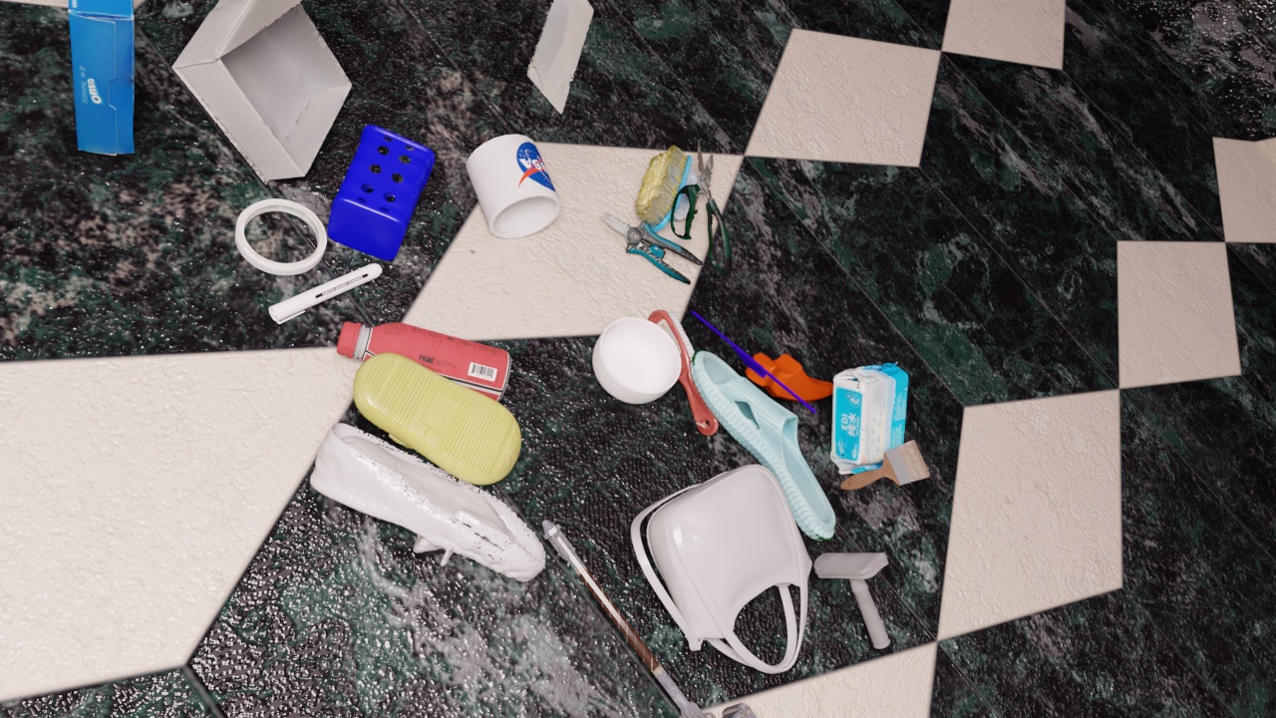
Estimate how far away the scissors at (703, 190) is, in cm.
126.7
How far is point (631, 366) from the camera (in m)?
1.064
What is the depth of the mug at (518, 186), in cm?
113.0
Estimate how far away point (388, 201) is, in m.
0.992
